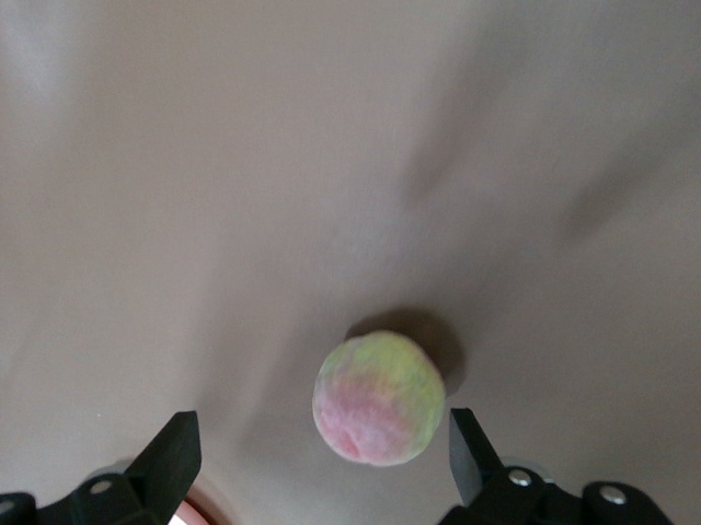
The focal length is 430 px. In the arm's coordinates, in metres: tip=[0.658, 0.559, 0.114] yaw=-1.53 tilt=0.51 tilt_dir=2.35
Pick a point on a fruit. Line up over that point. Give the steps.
Fruit: at (379, 397)
Going straight down, the gripper lands at: (402, 290)
Offset right in the image ≈ 0.006 m (measured in the arm's xy plane; from this camera angle, the point appears left of the landing spot)
Offset up in the image ≈ -0.030 m
Image right, in the arm's axes = (cos(yaw), sin(yaw)) = (cos(-1.53), sin(-1.53)) = (0.041, -0.999)
Image up, in the arm's axes = (-sin(yaw), cos(yaw)) = (0.999, 0.041)
Move = offset right × image right + offset up × image up = 0.006 × (0.041, -0.999) + (-0.030) × (0.999, 0.041) = (-0.030, -0.007) m
Goal = tip + move = (0.658, 0.559) + (-0.030, -0.007) = (0.628, 0.552) m
Distance to move = √((-0.030)² + (-0.007)²) = 0.031 m
Lined up already (within 0.02 m)? 0.031 ≥ 0.02, so no
